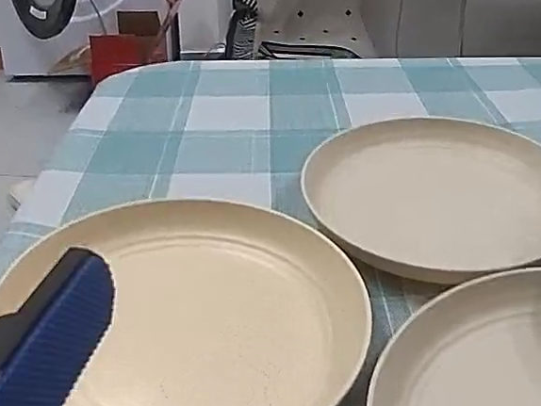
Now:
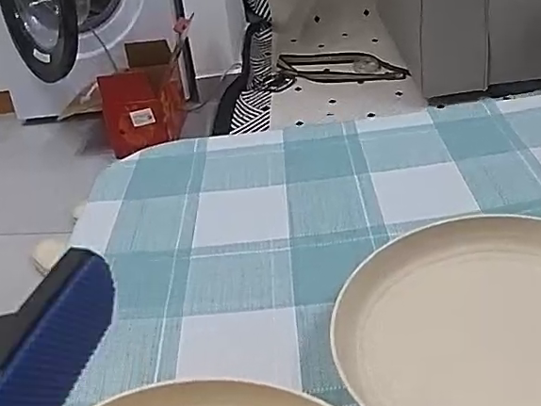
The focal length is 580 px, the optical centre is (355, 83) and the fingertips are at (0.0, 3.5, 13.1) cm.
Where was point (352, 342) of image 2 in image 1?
[318, 191]
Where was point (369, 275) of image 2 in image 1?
[337, 147]
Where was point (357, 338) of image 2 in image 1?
[323, 192]
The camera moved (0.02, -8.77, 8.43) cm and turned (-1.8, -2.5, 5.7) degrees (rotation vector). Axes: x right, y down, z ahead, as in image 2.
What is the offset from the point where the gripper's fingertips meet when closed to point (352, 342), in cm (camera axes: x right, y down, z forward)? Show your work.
Match in image 1: (318, 191)
Lens distortion: too large to triangulate
Depth ≈ 31.5 cm
Right of the camera ≈ -0.2 cm
Down from the camera ≈ 15.2 cm
From the fingertips = (right, down, depth) − fingertips = (-0.2, 15.2, 31.5) − (0.0, 3.5, 13.1) = (-0.2, 11.7, 18.4) cm
Would the fingertips close on that exact spot? no
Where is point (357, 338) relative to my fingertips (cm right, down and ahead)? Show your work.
Match in image 1: (323, 192)
Lens distortion: too large to triangulate
Depth ≈ 32.0 cm
Right of the camera ≈ 0.1 cm
Down from the camera ≈ 15.1 cm
From the fingertips = (right, down, depth) − fingertips = (0.1, 15.1, 32.0) − (0.0, 3.5, 13.1) = (0.1, 11.6, 18.9) cm
Would the fingertips close on that exact spot? no
